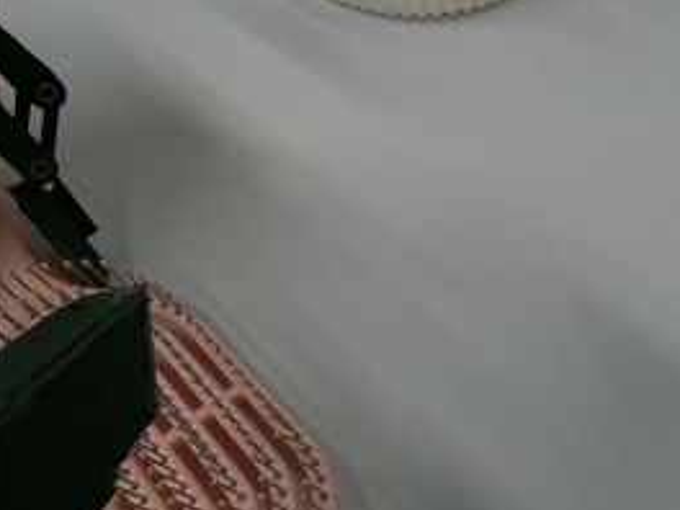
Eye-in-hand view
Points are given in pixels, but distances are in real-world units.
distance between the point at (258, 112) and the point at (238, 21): 73 millimeters
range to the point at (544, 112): 214 millimeters
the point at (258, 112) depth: 241 millimeters
